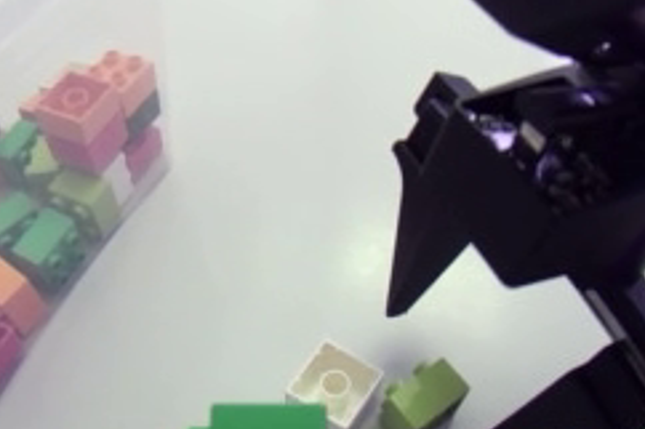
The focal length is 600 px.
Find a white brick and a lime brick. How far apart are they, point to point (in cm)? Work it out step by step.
White brick: pixel (334, 385), depth ≈ 26.0 cm
Lime brick: pixel (430, 403), depth ≈ 24.0 cm
Difference in the image plane ≈ 3.8 cm
Depth difference = 26.0 - 24.0 = 2.0 cm
Total distance = √(difference in the image plane² + depth difference²) = √(3.8² + 2.0²) = 4.3 cm
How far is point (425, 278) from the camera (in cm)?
25.3
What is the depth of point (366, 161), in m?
0.356
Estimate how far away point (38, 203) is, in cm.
26.1
